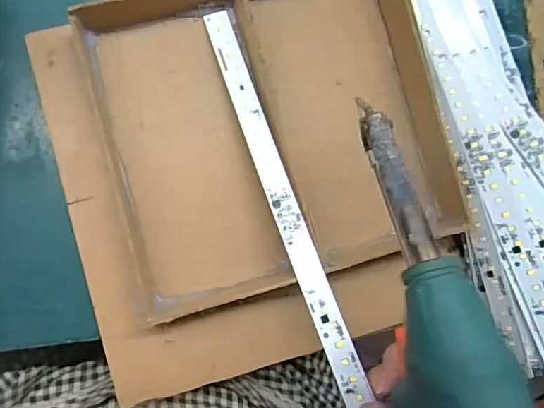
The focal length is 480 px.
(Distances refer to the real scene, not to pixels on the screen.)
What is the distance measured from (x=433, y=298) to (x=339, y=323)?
0.092 m

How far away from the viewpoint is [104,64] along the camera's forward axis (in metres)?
0.315

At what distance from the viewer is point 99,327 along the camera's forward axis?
12.05 inches

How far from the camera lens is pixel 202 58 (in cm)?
33.0

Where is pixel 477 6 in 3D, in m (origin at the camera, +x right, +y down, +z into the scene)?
(0.147, -0.144, 0.367)

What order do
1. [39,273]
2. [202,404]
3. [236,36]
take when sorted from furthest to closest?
[202,404] > [236,36] > [39,273]

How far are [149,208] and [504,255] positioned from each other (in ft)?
0.781

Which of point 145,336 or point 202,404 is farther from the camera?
point 202,404

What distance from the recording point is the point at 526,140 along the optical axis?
35.1 centimetres

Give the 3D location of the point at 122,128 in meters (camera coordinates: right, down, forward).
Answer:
(-0.102, -0.051, 0.316)

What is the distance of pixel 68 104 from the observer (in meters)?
0.308

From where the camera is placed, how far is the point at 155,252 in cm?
31.8

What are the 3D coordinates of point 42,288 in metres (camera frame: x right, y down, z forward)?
(-0.150, 0.055, 0.301)

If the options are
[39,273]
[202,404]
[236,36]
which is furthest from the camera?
[202,404]

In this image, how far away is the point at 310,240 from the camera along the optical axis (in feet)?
1.010

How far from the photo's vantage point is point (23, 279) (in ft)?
0.981

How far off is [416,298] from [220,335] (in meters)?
0.150

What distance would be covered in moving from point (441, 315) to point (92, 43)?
0.265m

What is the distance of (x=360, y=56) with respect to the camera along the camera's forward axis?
1.163ft

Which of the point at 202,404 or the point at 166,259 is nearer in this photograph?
the point at 166,259

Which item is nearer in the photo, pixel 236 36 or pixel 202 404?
pixel 236 36

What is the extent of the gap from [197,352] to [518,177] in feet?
0.798

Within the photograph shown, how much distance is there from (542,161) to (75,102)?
1.045 feet
